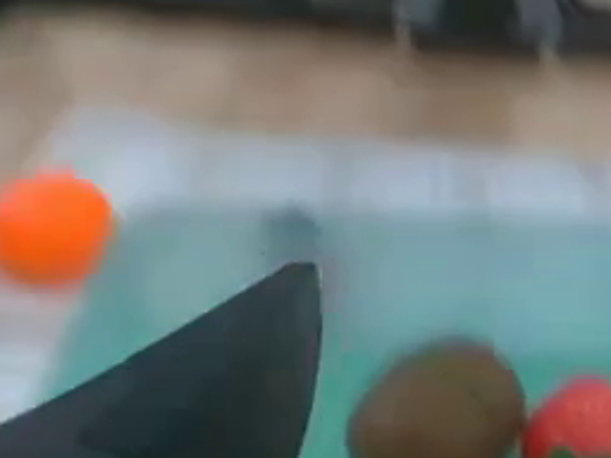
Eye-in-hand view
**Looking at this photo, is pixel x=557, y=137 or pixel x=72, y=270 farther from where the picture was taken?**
Pixel x=557, y=137

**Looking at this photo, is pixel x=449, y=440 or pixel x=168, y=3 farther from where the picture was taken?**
Pixel x=168, y=3

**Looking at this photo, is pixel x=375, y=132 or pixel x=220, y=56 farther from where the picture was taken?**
Pixel x=220, y=56

